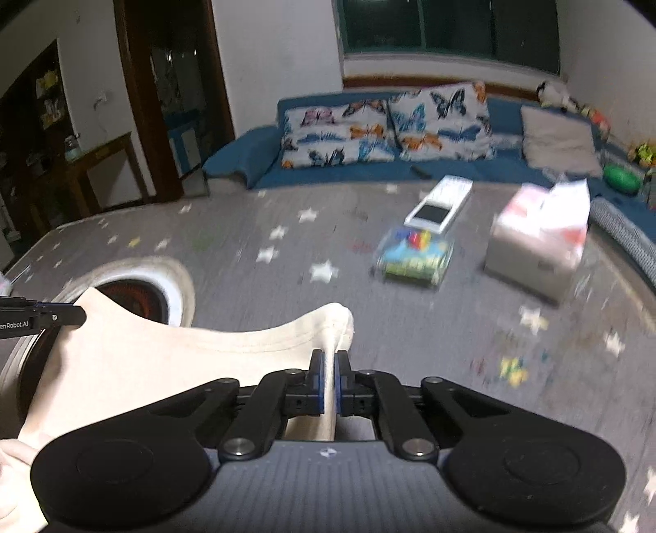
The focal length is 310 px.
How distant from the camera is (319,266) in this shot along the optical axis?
280mm

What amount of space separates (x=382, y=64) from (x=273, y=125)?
100.5 centimetres

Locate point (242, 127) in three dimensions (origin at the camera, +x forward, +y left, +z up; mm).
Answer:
(1854, 592, 1078)

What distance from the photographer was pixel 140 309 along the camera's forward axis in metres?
0.267

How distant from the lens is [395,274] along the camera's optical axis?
0.848 feet

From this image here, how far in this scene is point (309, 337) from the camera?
186 millimetres

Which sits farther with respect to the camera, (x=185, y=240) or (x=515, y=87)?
(x=515, y=87)

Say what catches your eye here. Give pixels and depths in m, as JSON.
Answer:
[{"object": "tissue box", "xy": [537, 250], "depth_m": 0.207}]

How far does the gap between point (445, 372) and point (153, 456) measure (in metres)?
0.174

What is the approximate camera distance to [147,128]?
6.184 ft

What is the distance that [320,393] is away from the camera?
0.311 feet

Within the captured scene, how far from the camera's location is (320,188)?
0.430 meters

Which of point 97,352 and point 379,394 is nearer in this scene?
point 379,394

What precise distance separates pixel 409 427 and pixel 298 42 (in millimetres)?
2096

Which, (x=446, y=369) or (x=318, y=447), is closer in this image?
(x=318, y=447)

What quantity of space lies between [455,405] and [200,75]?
13.775 feet

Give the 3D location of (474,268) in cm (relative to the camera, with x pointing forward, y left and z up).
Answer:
(25.4, -13.3, 1.3)

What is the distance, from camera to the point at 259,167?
53.30 inches
